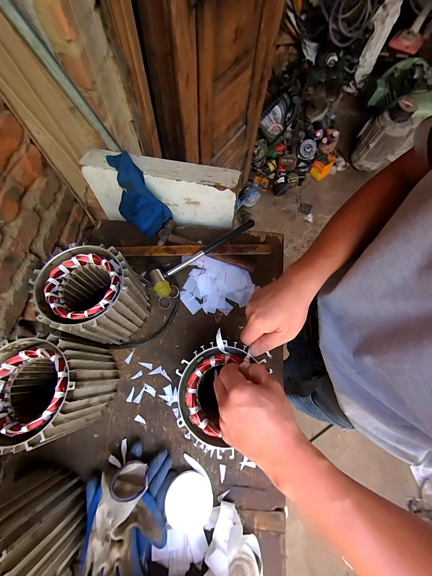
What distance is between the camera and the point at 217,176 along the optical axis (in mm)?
473

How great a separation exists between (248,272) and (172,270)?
17.1cm

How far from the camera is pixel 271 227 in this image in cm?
133.2

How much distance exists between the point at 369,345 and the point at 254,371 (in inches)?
5.75

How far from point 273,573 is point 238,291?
1.510 feet

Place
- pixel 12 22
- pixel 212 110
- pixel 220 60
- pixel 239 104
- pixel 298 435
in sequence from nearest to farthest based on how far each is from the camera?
pixel 298 435
pixel 12 22
pixel 220 60
pixel 212 110
pixel 239 104

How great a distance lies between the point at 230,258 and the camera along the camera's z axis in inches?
19.93

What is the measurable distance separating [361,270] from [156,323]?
37.5 centimetres

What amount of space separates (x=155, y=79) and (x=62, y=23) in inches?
9.56

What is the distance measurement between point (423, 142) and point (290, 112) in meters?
1.073

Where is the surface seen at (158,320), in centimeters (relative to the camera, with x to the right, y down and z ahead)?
(-12.3, 7.0, 47.5)

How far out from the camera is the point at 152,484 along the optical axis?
360 millimetres

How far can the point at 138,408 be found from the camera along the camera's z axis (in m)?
0.416

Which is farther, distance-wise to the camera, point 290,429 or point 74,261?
point 74,261

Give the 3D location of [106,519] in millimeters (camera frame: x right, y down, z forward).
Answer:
(-162, 343, 331)

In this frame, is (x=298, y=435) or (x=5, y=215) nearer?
(x=298, y=435)

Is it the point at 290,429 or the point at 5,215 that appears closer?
the point at 290,429

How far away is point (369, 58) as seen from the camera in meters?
1.085

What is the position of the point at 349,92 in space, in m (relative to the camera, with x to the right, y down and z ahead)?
(0.746, -1.089, 1.242)

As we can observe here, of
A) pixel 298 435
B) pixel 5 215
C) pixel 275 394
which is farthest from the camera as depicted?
pixel 5 215

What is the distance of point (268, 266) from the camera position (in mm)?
519

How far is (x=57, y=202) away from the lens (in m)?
0.576

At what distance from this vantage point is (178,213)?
55.3 cm
